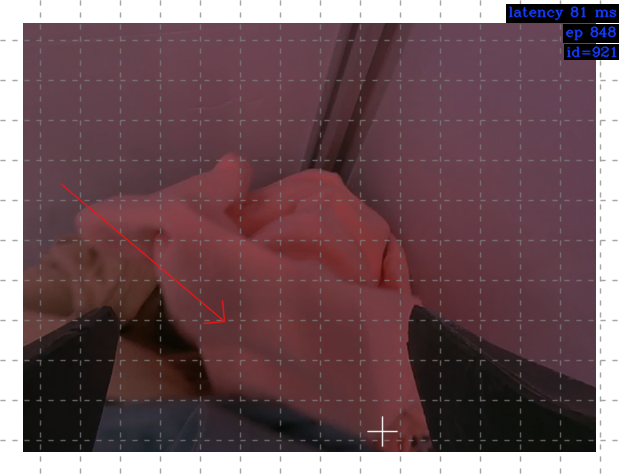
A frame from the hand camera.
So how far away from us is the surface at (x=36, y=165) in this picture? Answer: It's roughly 31.0 cm from the lens.
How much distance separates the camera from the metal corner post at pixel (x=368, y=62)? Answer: Looks like 31.8 cm.
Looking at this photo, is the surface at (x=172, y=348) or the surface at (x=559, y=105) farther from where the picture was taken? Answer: Farther: the surface at (x=172, y=348)
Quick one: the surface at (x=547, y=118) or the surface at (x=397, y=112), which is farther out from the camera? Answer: That would be the surface at (x=397, y=112).
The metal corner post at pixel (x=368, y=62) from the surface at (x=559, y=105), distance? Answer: My estimate is 13.9 cm.
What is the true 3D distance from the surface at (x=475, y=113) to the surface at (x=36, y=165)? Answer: Roughly 26.2 cm in a straight line.
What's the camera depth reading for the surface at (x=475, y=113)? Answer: I'd estimate 25.1 cm.
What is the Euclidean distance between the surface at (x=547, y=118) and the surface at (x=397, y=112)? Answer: Somewhere around 11.1 cm.
